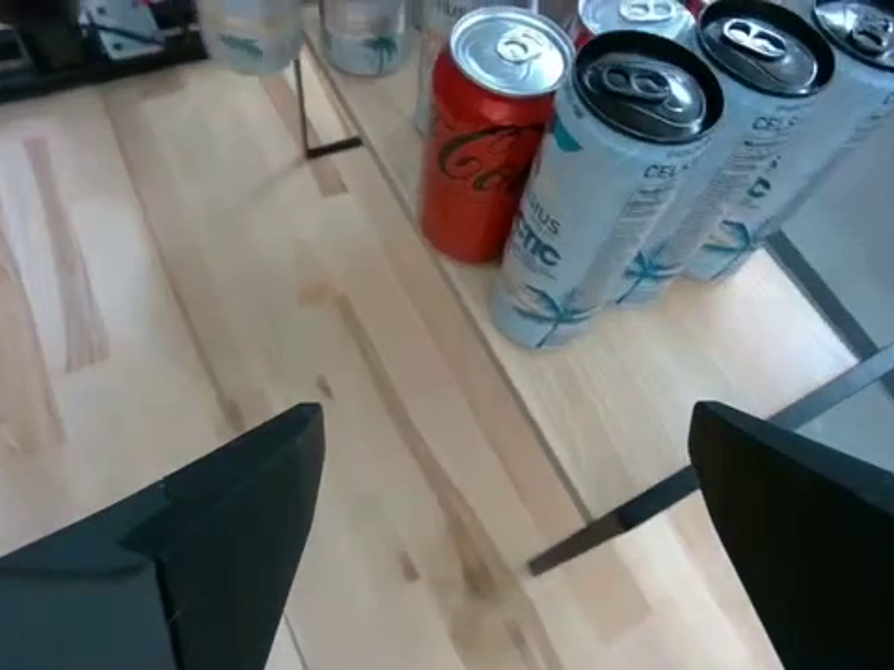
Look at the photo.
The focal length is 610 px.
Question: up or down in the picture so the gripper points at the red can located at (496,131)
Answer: Camera frame says up.

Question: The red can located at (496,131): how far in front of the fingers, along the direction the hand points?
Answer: 17.0cm.

